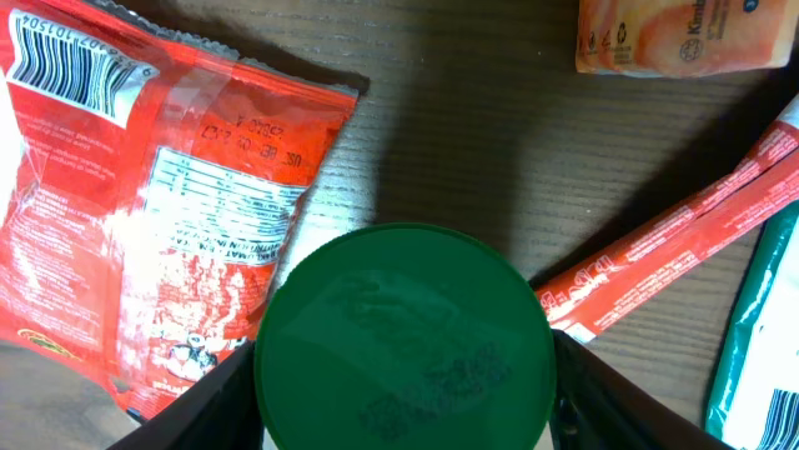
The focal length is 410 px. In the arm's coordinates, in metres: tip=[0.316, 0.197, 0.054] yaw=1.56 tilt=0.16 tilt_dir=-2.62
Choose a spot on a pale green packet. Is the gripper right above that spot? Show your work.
Pale green packet: pixel (753, 405)
Spot straight below the gripper: (409, 264)
Error right in the picture ≈ 0.132 m
Error up in the picture ≈ -0.048 m
Picture right, in the arm's axes = (cos(yaw), sin(yaw)) = (cos(1.56), sin(1.56)) = (0.011, 1.000)
Picture up, in the arm's axes = (-sin(yaw), cos(yaw)) = (-1.000, 0.011)
Move = error right * picture right + error up * picture up = 0.132 * (0.011, 1.000) + (-0.048) * (-1.000, 0.011) = (0.049, 0.131) m
Goal = tip + move = (0.316, 0.197) + (0.049, 0.131) = (0.365, 0.328) m
Length of the move = sqrt(0.049^2 + 0.131^2) = 0.140 m
Lined up (within 0.02 m)? 0.140 >= 0.02, so no
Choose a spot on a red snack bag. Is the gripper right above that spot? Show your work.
Red snack bag: pixel (170, 141)
Spot straight below the gripper: (409, 264)
Error right in the picture ≈ -0.068 m
Error up in the picture ≈ 0.049 m
Picture right, in the arm's axes = (cos(yaw), sin(yaw)) = (cos(1.56), sin(1.56)) = (0.011, 1.000)
Picture up, in the arm's axes = (-sin(yaw), cos(yaw)) = (-1.000, 0.011)
Move = error right * picture right + error up * picture up = -0.068 * (0.011, 1.000) + 0.049 * (-1.000, 0.011) = (-0.050, -0.067) m
Goal = tip + move = (0.316, 0.197) + (-0.050, -0.067) = (0.266, 0.130) m
Length of the move = sqrt((-0.050)^2 + (-0.067)^2) = 0.084 m
Lined up (within 0.02 m)? 0.084 >= 0.02, so no
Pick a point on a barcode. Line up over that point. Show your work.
Barcode: pixel (70, 68)
Spot straight below the gripper: (409, 264)
Error right in the picture ≈ -0.099 m
Error up in the picture ≈ 0.070 m
Picture right, in the arm's axes = (cos(yaw), sin(yaw)) = (cos(1.56), sin(1.56)) = (0.011, 1.000)
Picture up, in the arm's axes = (-sin(yaw), cos(yaw)) = (-1.000, 0.011)
Move = error right * picture right + error up * picture up = -0.099 * (0.011, 1.000) + 0.070 * (-1.000, 0.011) = (-0.071, -0.098) m
Goal = tip + move = (0.316, 0.197) + (-0.071, -0.098) = (0.245, 0.099) m
Length of the move = sqrt((-0.071)^2 + (-0.098)^2) = 0.121 m
Lined up before the move (within 0.02 m)? 0.121 >= 0.02, so no
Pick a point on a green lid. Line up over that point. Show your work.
Green lid: pixel (406, 356)
Spot straight below the gripper: (409, 264)
Error right in the picture ≈ 0.004 m
Error up in the picture ≈ 0.019 m (measured parallel to the ground, though from here the point appears below the landing spot)
Picture right, in the arm's axes = (cos(yaw), sin(yaw)) = (cos(1.56), sin(1.56)) = (0.011, 1.000)
Picture up, in the arm's axes = (-sin(yaw), cos(yaw)) = (-1.000, 0.011)
Move = error right * picture right + error up * picture up = 0.004 * (0.011, 1.000) + 0.019 * (-1.000, 0.011) = (-0.019, 0.004) m
Goal = tip + move = (0.316, 0.197) + (-0.019, 0.004) = (0.297, 0.201) m
Length of the move = sqrt((-0.019)^2 + 0.004^2) = 0.019 m
Lined up before the move (within 0.02 m)? 0.019 < 0.02, so yes
